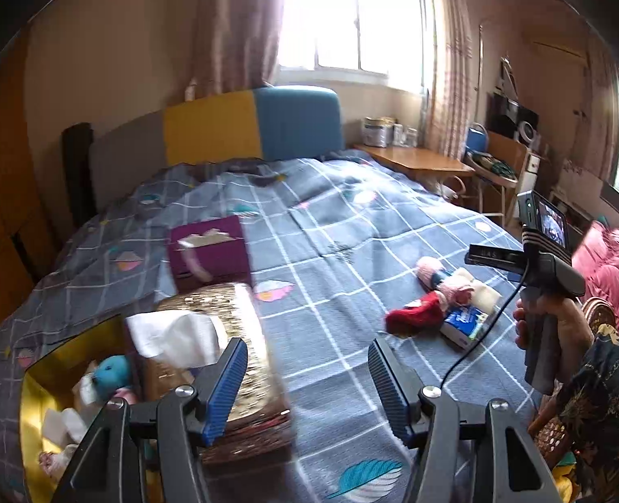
Between the point at <228, 116> and the glittery gold tissue box at <257, 371>, the nearer to the camera turns out to be the glittery gold tissue box at <257, 371>.
Of the point at <460, 146> and the point at <325, 370>, the lower depth value goes to the point at <325, 370>.
The distance from the camera to the purple box at <211, 251> comes out to 11 inches.
From the viewpoint of this photo, the teal plush at <110, 374> is 8 inches away.
The estimated depth of the point at <270, 457> from the camera is 7 inches.
